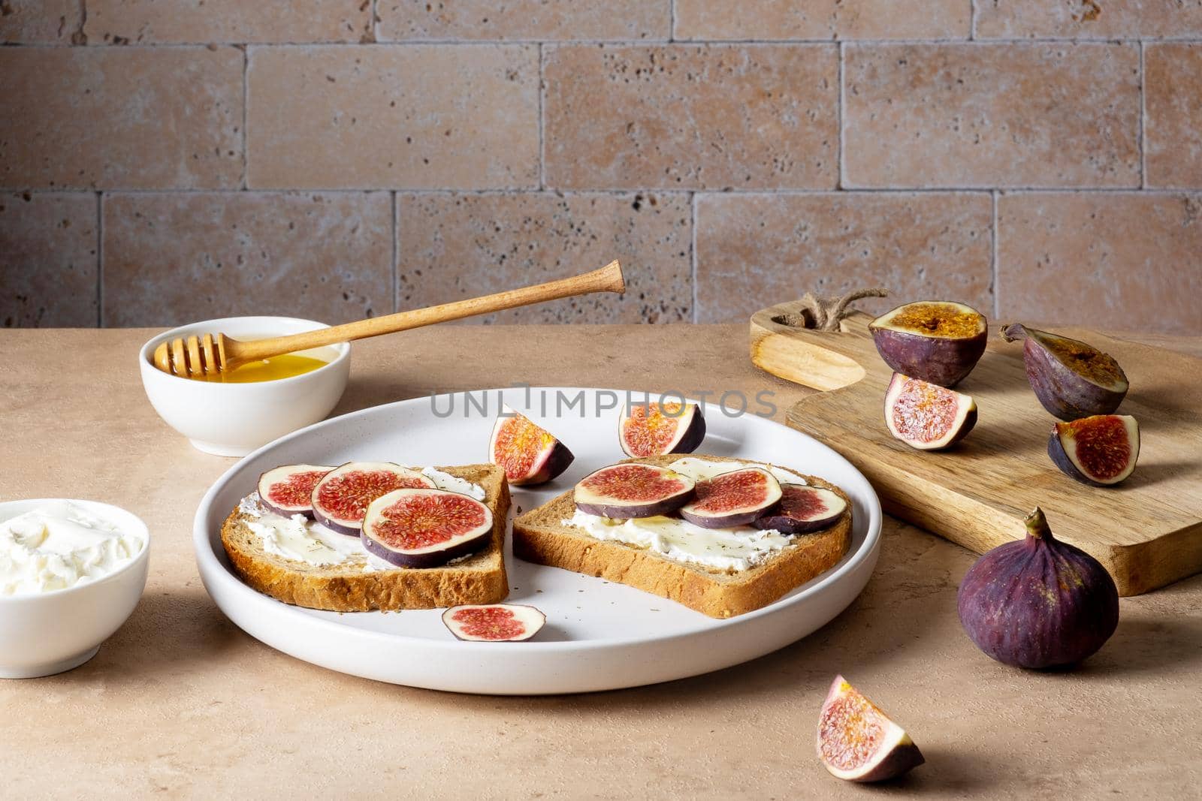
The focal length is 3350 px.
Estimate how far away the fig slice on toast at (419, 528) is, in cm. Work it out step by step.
Endpoints: (361, 528), (492, 528)
Physical span ~ 5.7 cm
Apparent span = 492 - 361 = 131 px
Distance = focal length * physical span / apparent span = 3350 * 5.7 / 131 = 145.8 cm
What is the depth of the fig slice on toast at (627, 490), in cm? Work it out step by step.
Endpoints: (573, 490), (694, 490)
Physical span ~ 5.4 cm
Apparent span = 694 - 573 = 121 px
Distance = focal length * physical span / apparent span = 3350 * 5.4 / 121 = 149.5 cm
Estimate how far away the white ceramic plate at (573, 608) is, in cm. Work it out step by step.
Endpoints: (192, 539), (880, 539)
Physical span ~ 29.3 cm
Apparent span = 880 - 192 = 688 px
Distance = focal length * physical span / apparent span = 3350 * 29.3 / 688 = 142.7 cm
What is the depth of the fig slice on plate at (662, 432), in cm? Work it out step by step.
Endpoints: (619, 432), (705, 425)
Physical span ~ 4.1 cm
Apparent span = sqrt((705 - 619)**2 + (432 - 425)**2) = 86 px
Distance = focal length * physical span / apparent span = 3350 * 4.1 / 86 = 159.7 cm
